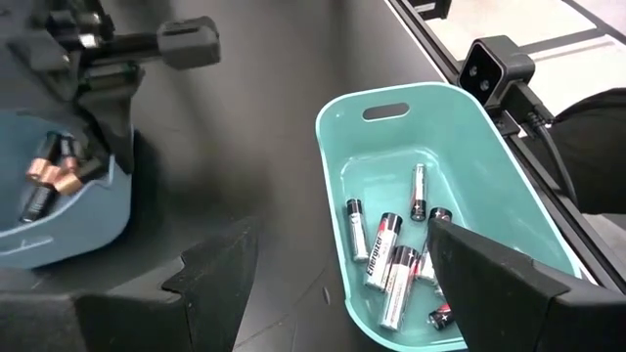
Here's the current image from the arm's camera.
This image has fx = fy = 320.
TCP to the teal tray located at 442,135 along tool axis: 5in
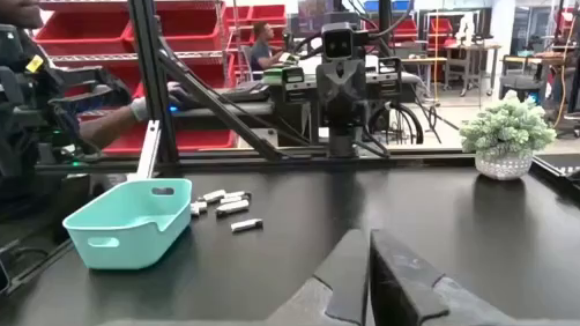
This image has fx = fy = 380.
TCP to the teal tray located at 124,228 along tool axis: 10in
